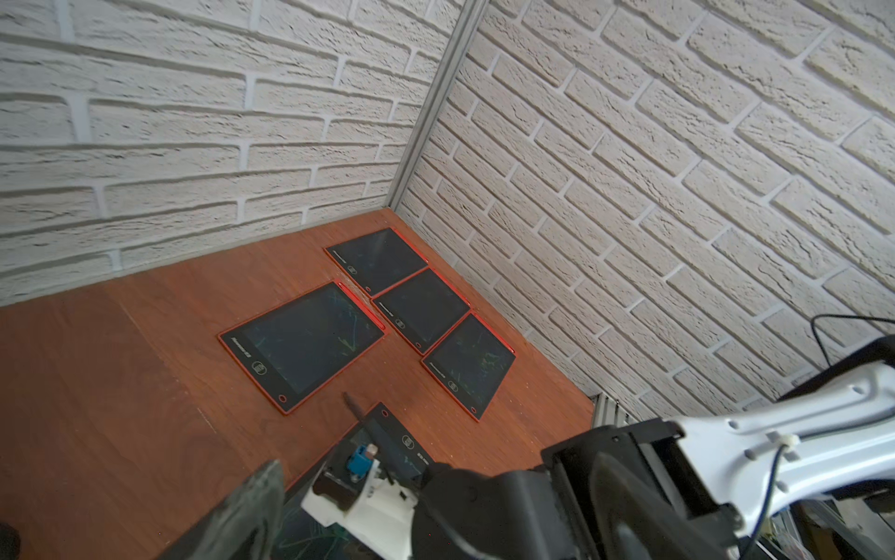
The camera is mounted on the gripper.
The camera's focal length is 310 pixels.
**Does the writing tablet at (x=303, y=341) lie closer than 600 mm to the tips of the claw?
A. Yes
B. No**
A

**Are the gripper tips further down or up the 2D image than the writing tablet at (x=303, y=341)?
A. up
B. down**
B

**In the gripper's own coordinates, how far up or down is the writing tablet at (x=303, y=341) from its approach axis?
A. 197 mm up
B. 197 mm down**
B

